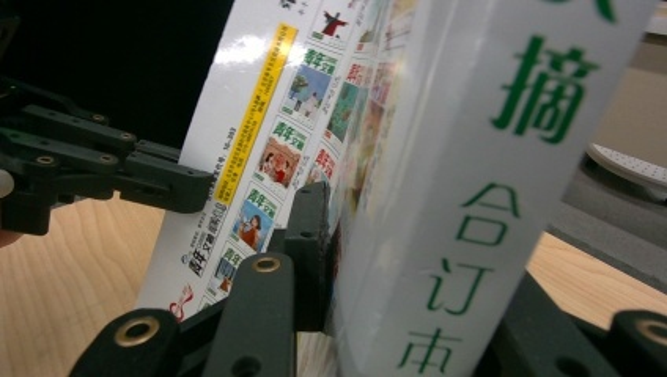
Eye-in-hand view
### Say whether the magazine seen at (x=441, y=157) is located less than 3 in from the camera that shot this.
yes

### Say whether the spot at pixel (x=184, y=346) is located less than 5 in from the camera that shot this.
yes

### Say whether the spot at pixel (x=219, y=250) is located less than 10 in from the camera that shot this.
yes

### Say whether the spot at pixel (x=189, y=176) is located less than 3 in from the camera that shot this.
no

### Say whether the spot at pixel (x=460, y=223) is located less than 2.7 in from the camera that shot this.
yes

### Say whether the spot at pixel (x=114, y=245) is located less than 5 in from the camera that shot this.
no

